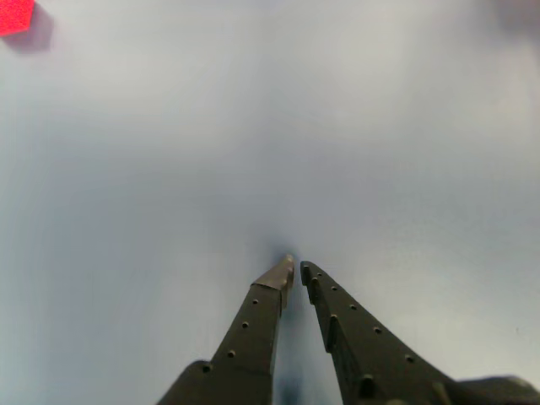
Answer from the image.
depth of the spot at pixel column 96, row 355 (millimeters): 120
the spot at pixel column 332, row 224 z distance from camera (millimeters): 124
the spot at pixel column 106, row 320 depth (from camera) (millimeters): 122
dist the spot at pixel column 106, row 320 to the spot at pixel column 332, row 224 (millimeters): 145
